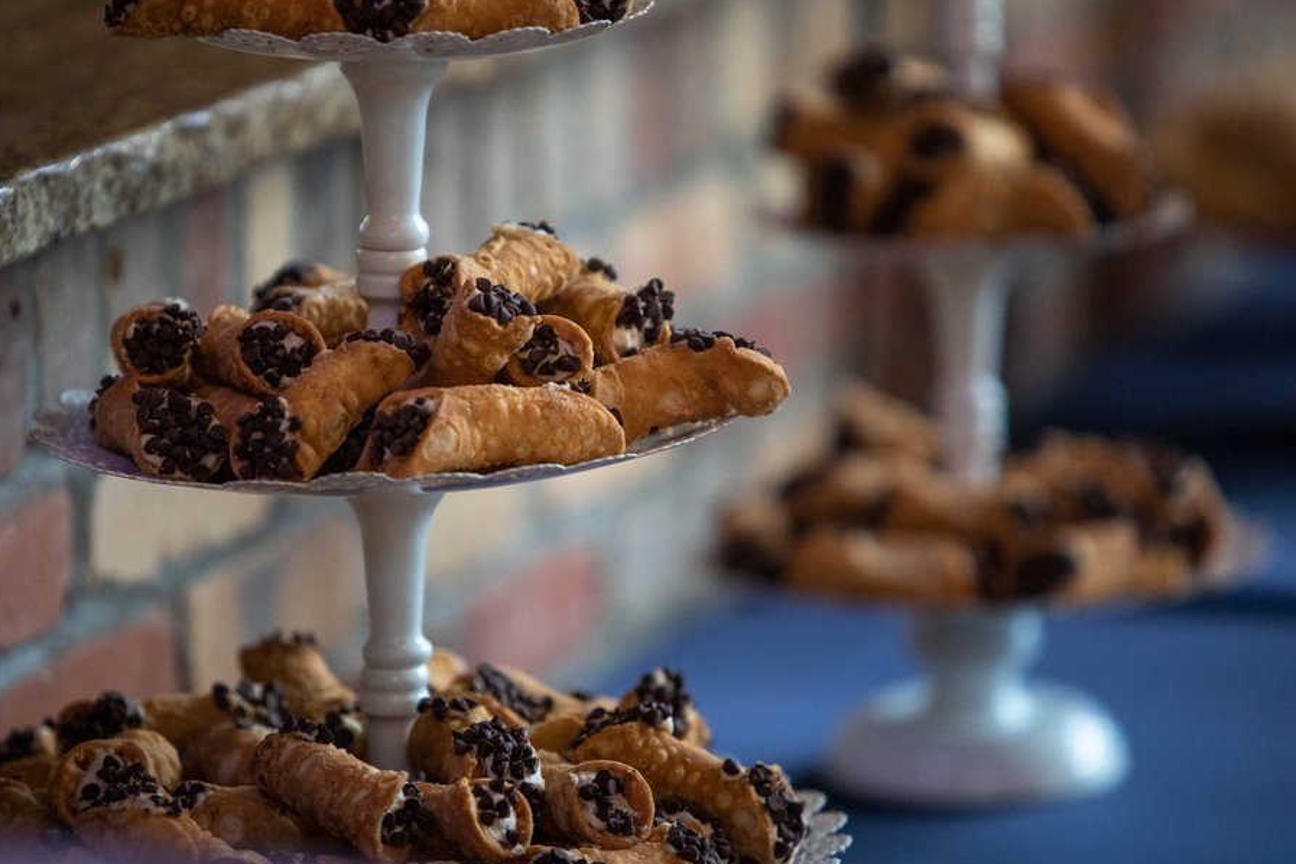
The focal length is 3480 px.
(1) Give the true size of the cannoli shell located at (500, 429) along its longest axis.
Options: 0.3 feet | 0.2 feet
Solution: 0.3 feet
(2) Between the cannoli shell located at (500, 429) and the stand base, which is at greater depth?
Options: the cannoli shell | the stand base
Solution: the stand base
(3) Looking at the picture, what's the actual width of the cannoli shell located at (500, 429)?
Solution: 0.1 feet.
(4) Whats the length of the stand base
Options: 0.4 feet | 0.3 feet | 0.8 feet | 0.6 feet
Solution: 0.6 feet
